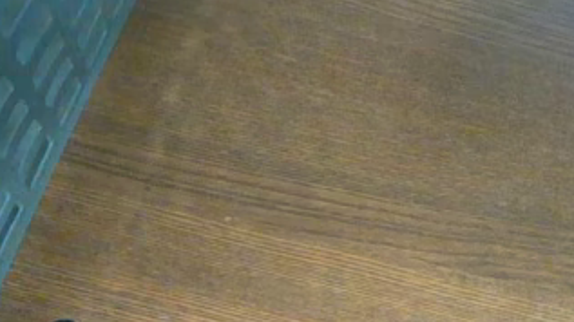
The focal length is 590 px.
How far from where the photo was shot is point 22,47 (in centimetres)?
27.5

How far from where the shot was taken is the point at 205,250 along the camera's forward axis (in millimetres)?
365

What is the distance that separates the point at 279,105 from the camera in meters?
0.40

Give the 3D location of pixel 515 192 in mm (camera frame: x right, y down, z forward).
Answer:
(152, 21, 375)

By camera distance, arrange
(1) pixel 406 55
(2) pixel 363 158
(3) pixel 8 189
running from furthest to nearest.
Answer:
(1) pixel 406 55, (2) pixel 363 158, (3) pixel 8 189

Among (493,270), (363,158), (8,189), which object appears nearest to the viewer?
(8,189)

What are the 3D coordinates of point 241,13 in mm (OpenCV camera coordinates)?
(-31, -105, 424)

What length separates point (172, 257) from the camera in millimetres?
364

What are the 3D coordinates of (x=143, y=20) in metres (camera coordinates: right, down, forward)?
(-0.097, -0.097, 0.422)

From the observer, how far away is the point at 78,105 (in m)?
0.38

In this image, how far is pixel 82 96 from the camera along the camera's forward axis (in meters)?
0.38

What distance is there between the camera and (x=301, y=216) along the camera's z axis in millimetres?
372

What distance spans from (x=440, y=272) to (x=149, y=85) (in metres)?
0.22

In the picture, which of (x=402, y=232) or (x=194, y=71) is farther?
(x=194, y=71)

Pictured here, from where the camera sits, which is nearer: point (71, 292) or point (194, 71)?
point (71, 292)

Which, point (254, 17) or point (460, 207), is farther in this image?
point (254, 17)

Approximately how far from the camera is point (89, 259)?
364 millimetres

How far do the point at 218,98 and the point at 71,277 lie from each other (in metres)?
0.14

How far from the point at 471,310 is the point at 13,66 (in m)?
0.28

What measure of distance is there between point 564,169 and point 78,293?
12.38 inches

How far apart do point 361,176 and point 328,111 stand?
51 millimetres

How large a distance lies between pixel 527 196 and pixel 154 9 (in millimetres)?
287

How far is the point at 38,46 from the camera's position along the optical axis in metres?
0.29
